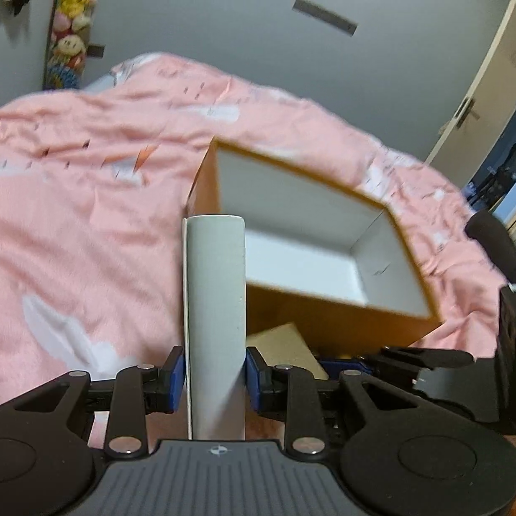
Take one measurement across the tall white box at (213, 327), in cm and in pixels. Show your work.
Actual span ≈ 2.7 cm
Endpoints: (184, 327), (245, 327)
Span in the image = 245 − 184 = 61 px
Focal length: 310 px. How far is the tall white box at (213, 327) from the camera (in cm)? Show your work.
Distance = focal length × actual span / span in the image = 310 × 2.7 / 61 = 13.7 cm
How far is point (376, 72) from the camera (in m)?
1.53
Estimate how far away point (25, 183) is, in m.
0.24
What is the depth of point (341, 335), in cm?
30.0
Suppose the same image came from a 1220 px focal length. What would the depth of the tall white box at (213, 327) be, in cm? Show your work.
Distance = focal length × actual span / span in the image = 1220 × 2.7 / 61 = 54.0 cm
